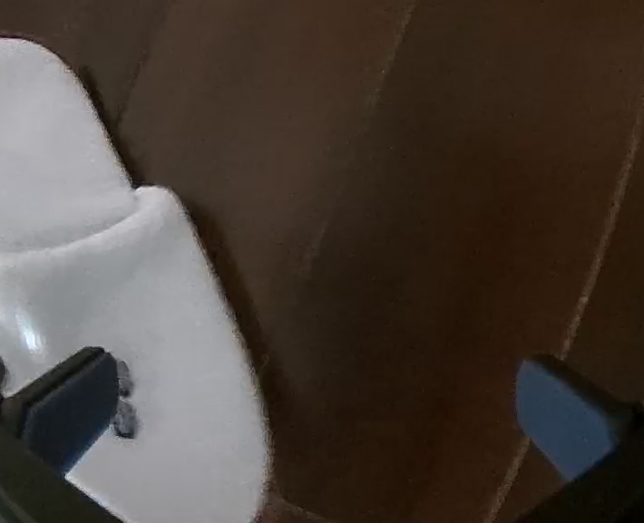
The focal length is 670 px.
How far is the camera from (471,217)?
300 mm

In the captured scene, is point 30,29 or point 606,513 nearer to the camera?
point 606,513

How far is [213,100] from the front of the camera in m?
0.331

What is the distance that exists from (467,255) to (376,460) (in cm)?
10.0

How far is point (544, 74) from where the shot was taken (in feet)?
0.987

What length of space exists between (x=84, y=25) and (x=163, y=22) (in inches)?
1.95

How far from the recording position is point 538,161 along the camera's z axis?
0.297 metres

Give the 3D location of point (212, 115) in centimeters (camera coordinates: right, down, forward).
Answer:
(-5.4, -7.2, 33.0)

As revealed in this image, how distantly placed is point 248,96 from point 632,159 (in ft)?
0.613

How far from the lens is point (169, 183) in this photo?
33.1cm

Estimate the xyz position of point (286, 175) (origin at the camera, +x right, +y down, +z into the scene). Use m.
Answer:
(-0.017, -0.041, 0.320)

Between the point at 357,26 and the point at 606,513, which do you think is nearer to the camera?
the point at 606,513

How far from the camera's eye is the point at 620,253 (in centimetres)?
28.6

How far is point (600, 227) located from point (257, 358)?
0.167 metres

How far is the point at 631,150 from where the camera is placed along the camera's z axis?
0.948 ft

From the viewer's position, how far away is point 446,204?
11.95 inches

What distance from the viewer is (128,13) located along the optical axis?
0.345 m

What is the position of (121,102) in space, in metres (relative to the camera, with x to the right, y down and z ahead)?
(-0.105, -0.082, 0.340)

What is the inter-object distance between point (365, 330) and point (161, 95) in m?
0.157

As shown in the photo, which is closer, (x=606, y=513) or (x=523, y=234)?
(x=606, y=513)

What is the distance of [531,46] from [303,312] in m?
0.165
